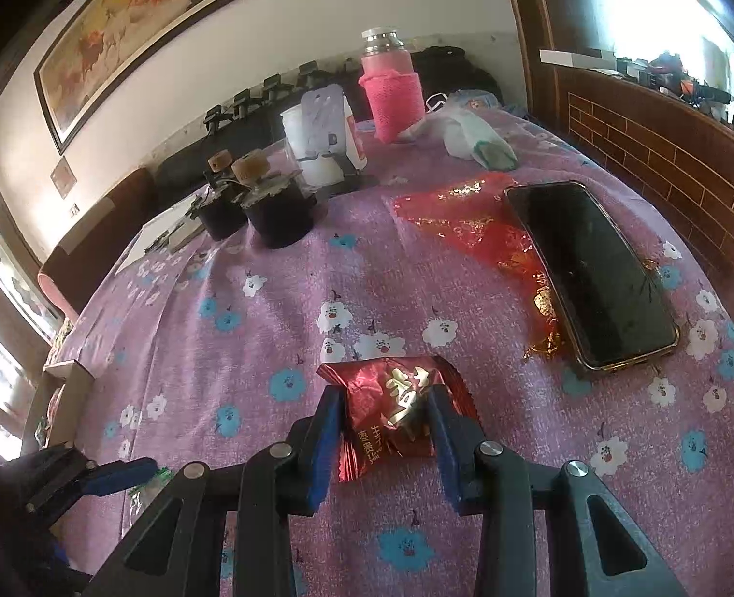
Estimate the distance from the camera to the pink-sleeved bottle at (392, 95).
approximately 0.335m
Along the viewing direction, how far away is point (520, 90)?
approximately 1.090m
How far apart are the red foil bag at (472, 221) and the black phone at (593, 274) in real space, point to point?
approximately 0.084m
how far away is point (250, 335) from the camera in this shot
approximately 0.202m
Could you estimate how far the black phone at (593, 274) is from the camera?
approximately 0.138m
